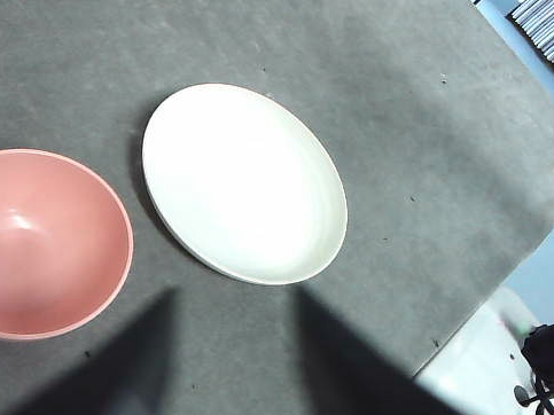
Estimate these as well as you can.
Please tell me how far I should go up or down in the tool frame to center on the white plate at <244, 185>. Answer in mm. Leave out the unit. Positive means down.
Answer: 103
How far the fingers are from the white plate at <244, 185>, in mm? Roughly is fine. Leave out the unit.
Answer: 349
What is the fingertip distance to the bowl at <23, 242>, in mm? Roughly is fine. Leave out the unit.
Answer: 272
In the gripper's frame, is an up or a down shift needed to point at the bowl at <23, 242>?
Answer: down
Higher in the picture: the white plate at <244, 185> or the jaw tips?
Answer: the white plate at <244, 185>
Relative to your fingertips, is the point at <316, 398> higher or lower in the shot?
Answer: lower
